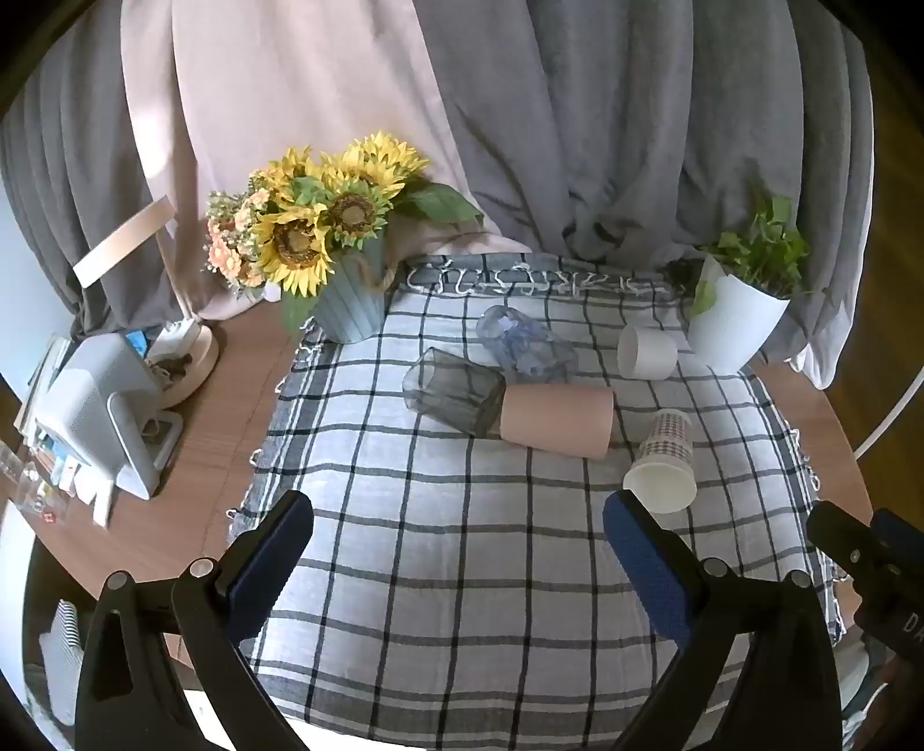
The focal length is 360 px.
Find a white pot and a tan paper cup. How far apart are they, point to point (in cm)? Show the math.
White pot: pixel (737, 323), depth ≈ 35.0 cm
Tan paper cup: pixel (557, 418), depth ≈ 32.1 cm
Difference across the image ≈ 29.4 cm
Depth difference = 35.0 - 32.1 = 2.9 cm
Distance = sqrt(difference across the image^2 + depth difference^2) = sqrt(29.4^2 + 2.9^2) = 29.5 cm
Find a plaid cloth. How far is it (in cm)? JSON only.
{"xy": [462, 577], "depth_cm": 28.2}
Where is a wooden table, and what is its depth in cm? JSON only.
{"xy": [230, 393], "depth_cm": 44.7}
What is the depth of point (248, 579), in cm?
6.2
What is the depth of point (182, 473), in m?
0.358
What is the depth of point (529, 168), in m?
0.403
